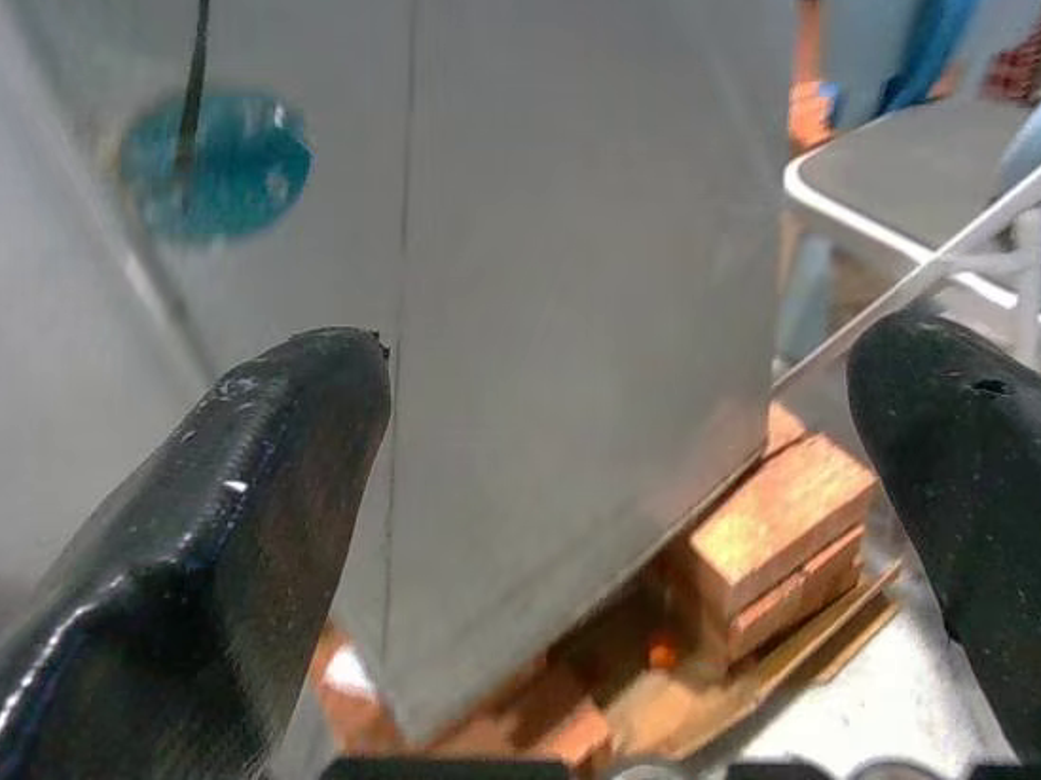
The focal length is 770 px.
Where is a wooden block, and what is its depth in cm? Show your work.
Position in the image: (801, 500)
Edges: (692, 582), (855, 461)
Apparent span = √((855 − 692)² + (582 − 461)²) = 203 px
Actual span ≈ 21.4 cm
Distance = focal length × actual span / apparent span = 770 × 21.4 / 203 = 81.2 cm
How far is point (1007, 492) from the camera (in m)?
0.07
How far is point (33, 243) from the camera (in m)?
0.30
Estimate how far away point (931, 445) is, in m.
0.08
